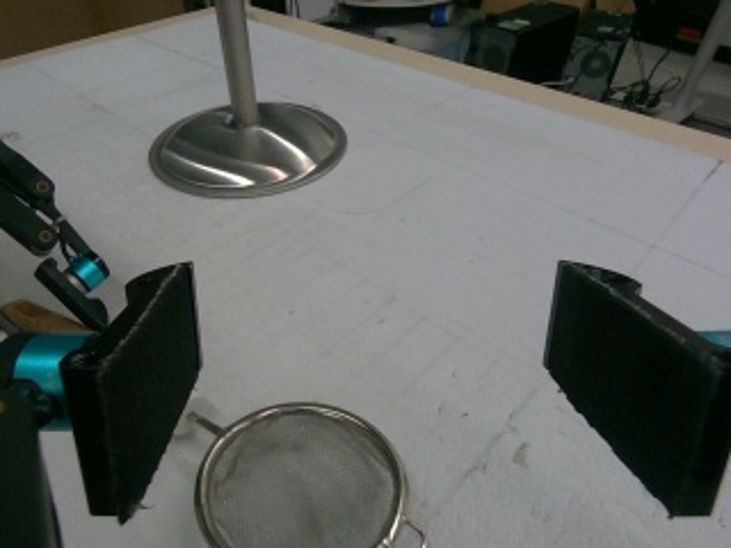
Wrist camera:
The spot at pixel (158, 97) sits 439 millimeters from the camera.
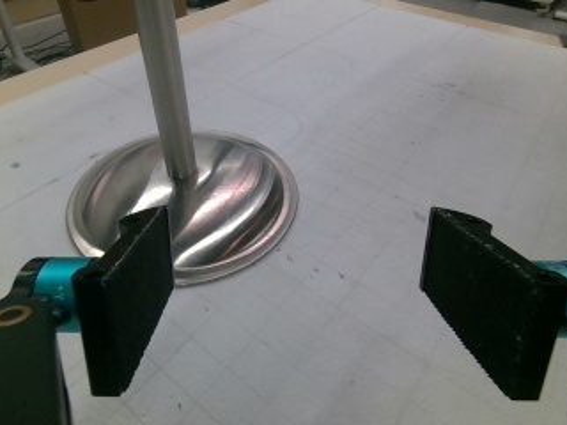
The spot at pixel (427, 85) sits 393 millimeters from the camera.
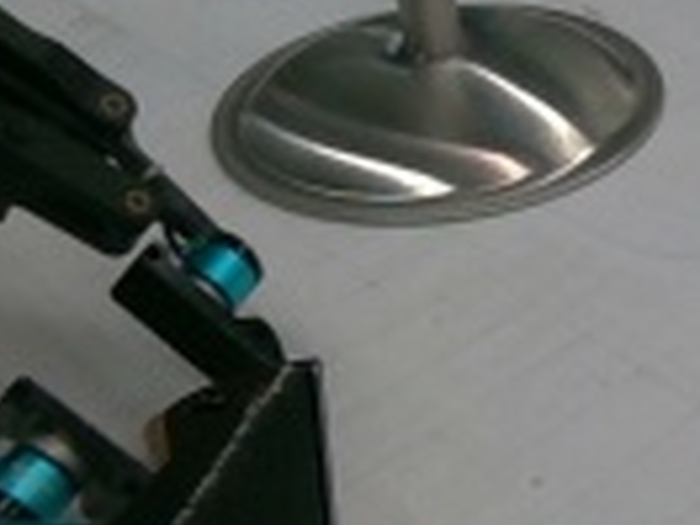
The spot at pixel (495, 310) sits 297 millimeters from the camera.
